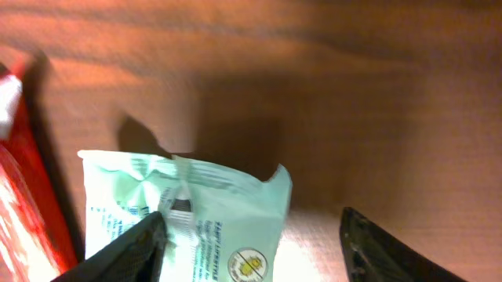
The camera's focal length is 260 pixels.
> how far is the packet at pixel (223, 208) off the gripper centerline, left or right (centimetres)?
0.9 cm left
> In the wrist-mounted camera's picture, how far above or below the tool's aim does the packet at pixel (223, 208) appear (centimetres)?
0.8 cm up
